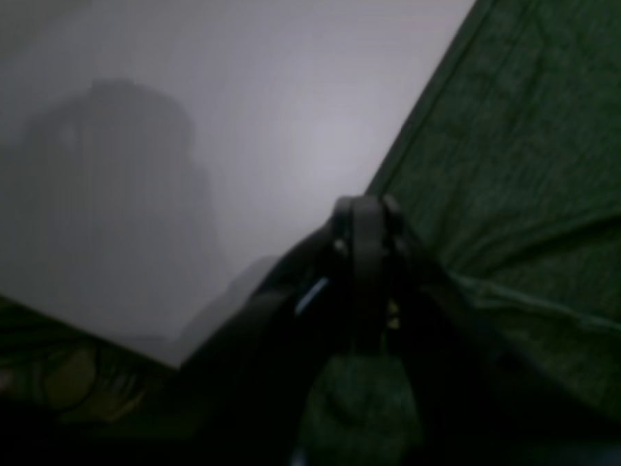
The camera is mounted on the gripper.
From the camera, how far is the spot at (x=495, y=169)?

7.1 inches

Tell me: the spot at (x=263, y=296) or the spot at (x=371, y=377), which is nearer the camera?

the spot at (x=263, y=296)

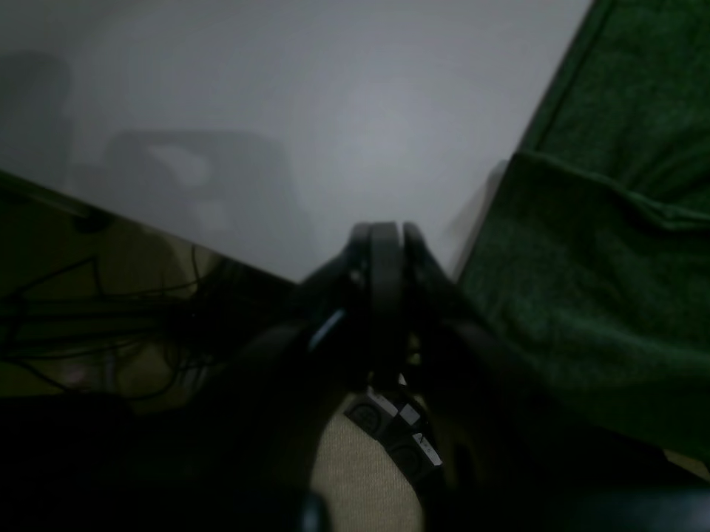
From the camera, how far is the spot at (x=674, y=381)?

6.3 inches

Tell me: the spot at (x=38, y=150) or the spot at (x=666, y=114), which is nearer the camera?

the spot at (x=666, y=114)

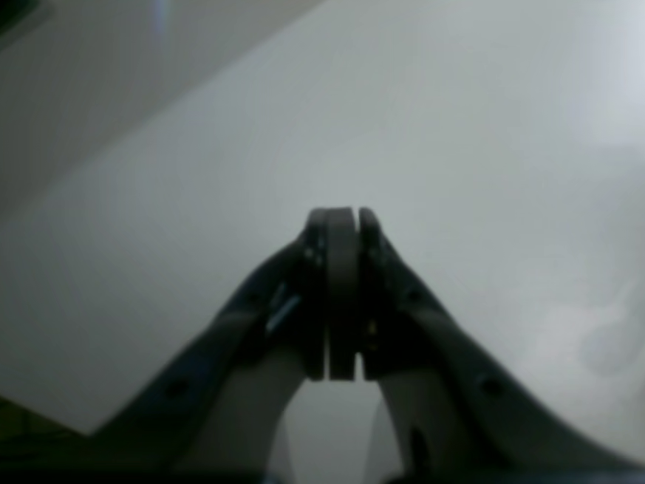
From the camera, how far is the spot at (x=407, y=179)?

9.1 inches

Tell me: the spot at (x=561, y=58) or the spot at (x=595, y=417), which is nearer the camera?

the spot at (x=595, y=417)

